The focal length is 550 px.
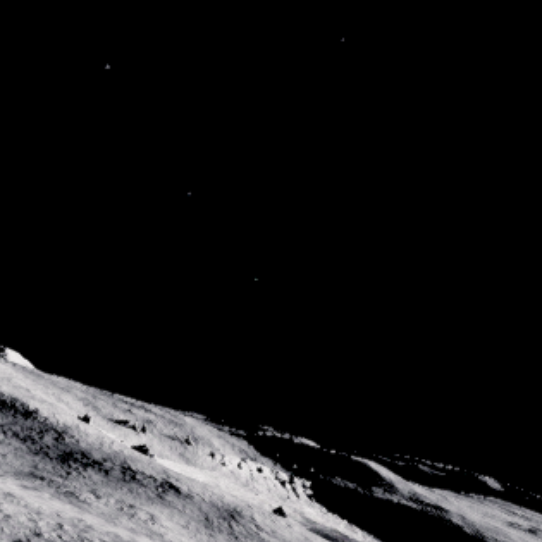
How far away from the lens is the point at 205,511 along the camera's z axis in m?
59.4

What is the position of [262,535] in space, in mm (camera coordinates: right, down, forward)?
(-809, 29344, 56545)

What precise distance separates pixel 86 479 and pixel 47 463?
6.14 meters

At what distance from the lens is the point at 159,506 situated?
55.2 m

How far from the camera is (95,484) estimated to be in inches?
2248

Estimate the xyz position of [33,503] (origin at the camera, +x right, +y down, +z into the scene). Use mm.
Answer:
(-11993, 12273, 28135)

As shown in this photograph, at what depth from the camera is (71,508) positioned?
126 feet

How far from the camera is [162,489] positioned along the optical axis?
63821 mm

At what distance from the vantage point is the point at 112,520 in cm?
4086

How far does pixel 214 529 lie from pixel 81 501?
13.7m

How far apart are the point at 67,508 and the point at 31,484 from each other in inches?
485

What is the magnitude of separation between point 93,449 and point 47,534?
6157 cm

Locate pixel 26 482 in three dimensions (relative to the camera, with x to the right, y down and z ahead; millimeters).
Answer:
(-20490, 18655, 47036)

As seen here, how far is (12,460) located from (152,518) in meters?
19.2

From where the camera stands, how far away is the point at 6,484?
39.2 meters

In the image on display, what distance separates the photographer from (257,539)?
54093mm

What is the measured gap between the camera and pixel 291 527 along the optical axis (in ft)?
224
